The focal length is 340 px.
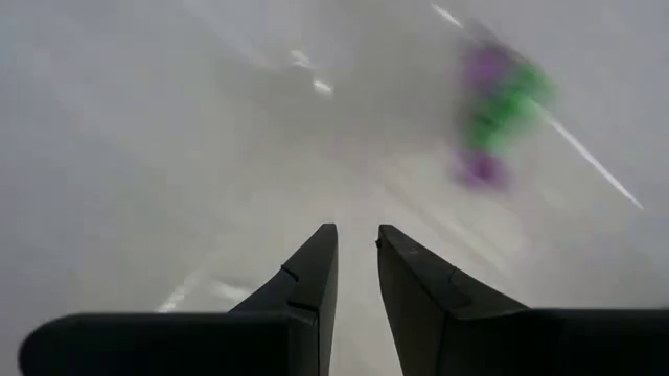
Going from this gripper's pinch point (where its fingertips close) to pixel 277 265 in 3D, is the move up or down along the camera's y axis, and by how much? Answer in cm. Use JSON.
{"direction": "down", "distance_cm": 2.4}

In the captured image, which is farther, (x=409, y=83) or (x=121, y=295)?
(x=121, y=295)

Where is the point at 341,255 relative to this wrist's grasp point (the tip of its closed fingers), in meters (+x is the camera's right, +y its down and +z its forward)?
(-0.007, 0.016, 0.063)

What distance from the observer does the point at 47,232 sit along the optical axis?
192 millimetres

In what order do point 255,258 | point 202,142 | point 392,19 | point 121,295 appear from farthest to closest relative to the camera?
point 121,295, point 255,258, point 202,142, point 392,19

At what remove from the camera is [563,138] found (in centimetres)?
13.5

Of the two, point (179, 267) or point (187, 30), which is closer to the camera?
point (187, 30)

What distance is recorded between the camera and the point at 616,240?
0.149m

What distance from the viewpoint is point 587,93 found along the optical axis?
12.8 centimetres

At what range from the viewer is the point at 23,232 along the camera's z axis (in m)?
0.194

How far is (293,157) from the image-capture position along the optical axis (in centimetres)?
15.4

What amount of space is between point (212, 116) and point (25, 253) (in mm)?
156

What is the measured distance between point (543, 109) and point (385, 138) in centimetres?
6.2

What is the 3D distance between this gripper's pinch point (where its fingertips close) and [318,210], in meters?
0.057

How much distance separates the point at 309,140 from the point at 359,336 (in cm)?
11.6

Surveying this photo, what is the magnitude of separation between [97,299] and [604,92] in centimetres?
28.2

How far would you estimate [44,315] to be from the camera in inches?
8.73

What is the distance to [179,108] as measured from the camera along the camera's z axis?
0.498ft

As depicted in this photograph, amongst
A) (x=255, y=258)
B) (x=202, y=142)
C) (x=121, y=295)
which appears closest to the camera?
(x=202, y=142)

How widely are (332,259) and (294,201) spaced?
0.279 ft

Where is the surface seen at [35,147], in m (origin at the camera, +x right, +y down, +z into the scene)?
(-0.151, -0.019, 0.170)

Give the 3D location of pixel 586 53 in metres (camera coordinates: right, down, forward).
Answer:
(0.093, -0.048, 0.123)

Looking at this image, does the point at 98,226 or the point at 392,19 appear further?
the point at 98,226

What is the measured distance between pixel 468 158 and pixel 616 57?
61mm

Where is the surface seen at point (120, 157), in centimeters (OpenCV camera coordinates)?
(-10.4, -1.4, 16.6)

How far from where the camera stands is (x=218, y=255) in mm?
182

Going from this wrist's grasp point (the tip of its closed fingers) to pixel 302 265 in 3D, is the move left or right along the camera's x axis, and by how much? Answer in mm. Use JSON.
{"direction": "left", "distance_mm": 17}
